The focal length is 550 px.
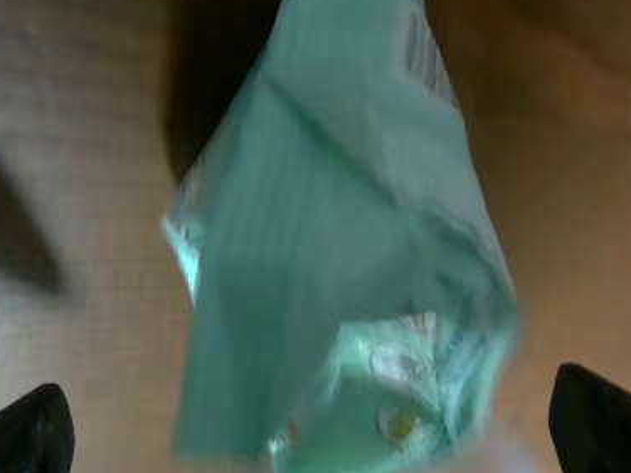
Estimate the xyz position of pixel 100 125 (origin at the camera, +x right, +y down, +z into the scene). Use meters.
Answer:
(-0.036, -0.018, 0.088)

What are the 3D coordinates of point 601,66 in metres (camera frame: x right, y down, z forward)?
(0.083, -0.049, 0.159)

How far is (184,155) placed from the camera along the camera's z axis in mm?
101

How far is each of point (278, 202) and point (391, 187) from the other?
0.051 feet

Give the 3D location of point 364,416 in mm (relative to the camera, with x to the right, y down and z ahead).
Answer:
(9, 33, 103)

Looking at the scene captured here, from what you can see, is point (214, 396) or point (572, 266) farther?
point (572, 266)

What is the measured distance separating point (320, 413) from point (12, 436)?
0.051 metres

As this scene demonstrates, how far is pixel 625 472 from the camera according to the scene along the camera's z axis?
0.077 m

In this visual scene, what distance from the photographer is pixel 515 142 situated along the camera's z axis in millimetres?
159

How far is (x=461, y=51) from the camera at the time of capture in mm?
124

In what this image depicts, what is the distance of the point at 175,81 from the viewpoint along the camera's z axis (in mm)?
91

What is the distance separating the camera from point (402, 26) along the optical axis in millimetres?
79

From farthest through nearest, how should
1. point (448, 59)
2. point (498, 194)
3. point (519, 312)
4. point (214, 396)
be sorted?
point (519, 312) → point (498, 194) → point (448, 59) → point (214, 396)

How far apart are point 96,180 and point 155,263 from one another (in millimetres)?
25

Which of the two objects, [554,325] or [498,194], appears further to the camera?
[554,325]

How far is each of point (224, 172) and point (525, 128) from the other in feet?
0.359

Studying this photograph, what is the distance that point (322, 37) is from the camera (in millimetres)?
76

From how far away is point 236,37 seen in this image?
0.302 feet

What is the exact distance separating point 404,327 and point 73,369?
7.8 centimetres

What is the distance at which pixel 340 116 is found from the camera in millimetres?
75

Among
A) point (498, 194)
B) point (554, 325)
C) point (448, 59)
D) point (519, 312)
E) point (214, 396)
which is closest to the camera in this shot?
point (214, 396)

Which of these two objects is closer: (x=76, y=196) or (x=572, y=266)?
(x=76, y=196)

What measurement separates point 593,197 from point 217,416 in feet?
0.610
